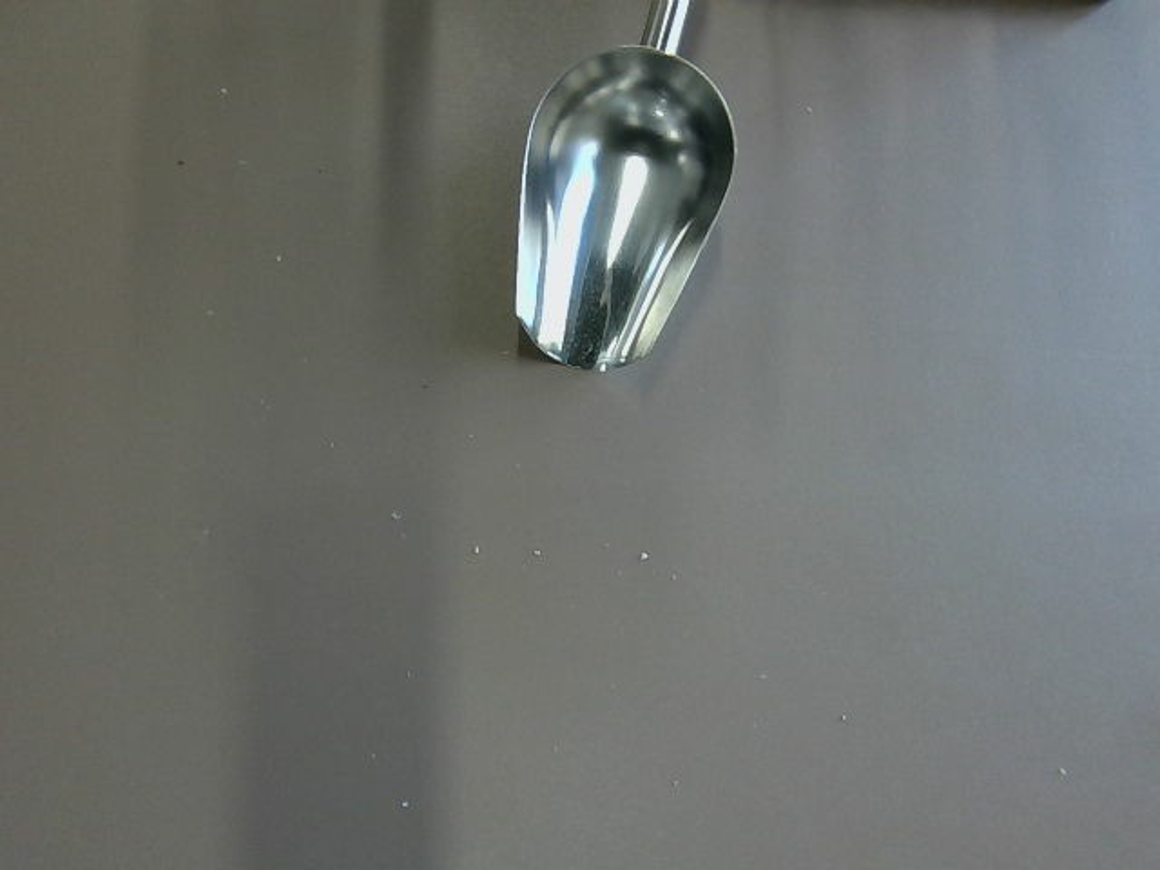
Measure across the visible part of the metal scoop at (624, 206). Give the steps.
Actual size ≈ 14.6 cm
Endpoints: (611, 367), (638, 48)
Size in pixels = sqrt((638 - 611)^2 + (367 - 48)^2) = 320 px
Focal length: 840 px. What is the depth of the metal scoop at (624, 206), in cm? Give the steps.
Distance from the camera = focal length * actual size / size in pixels = 840 * 14.6 / 320 = 38.3 cm
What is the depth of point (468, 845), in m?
0.384
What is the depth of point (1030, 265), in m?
0.426
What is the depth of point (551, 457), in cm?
40.7
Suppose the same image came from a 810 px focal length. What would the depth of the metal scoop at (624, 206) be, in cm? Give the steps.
Distance from the camera = focal length * actual size / size in pixels = 810 * 14.6 / 320 = 37.0 cm
